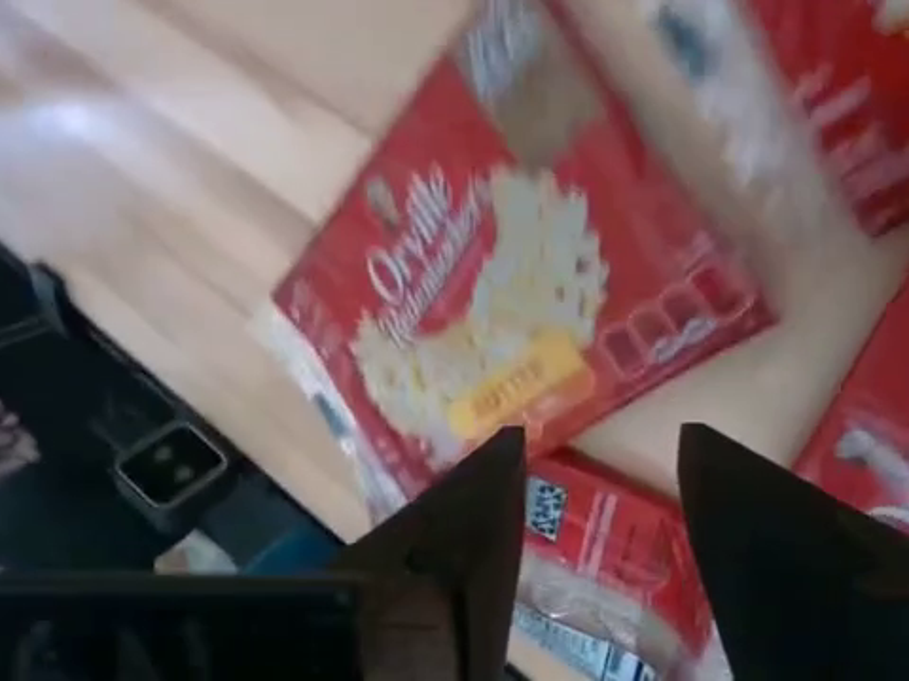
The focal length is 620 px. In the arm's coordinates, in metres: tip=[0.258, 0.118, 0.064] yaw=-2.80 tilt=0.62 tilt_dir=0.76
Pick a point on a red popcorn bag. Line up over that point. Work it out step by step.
Red popcorn bag: pixel (538, 341)
Where the gripper would land: (713, 310)
Error right in the picture: about -0.048 m
Error up in the picture: about -0.023 m
Picture right, in the arm's axes = (cos(yaw), sin(yaw)) = (cos(-2.80), sin(-2.80)) = (-0.942, -0.335)
Picture up, in the arm's axes = (-sin(yaw), cos(yaw)) = (0.335, -0.942)
Move = error right * picture right + error up * picture up = -0.048 * (-0.942, -0.335) + (-0.023) * (0.335, -0.942) = (0.038, 0.038) m
Target = tip + move = (0.258, 0.118) + (0.038, 0.038) = (0.296, 0.156) m
Distance to move = sqrt(0.038^2 + 0.038^2) = 0.054 m
Lined up before moving (within 0.02 m)? 0.054 >= 0.02, so no
